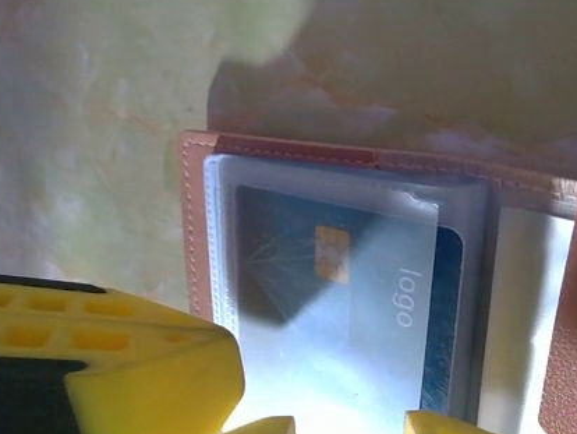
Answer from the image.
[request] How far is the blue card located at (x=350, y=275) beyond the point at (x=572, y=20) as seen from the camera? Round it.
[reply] 2 cm, approximately.
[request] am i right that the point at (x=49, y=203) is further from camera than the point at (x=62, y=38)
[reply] yes
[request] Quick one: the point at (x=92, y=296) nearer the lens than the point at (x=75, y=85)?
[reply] yes
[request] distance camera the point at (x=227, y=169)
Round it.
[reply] The point at (x=227, y=169) sits about 12 cm away.
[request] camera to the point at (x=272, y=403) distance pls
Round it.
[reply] About 13 cm.
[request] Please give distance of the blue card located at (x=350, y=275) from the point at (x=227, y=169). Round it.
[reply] It's about 4 cm.
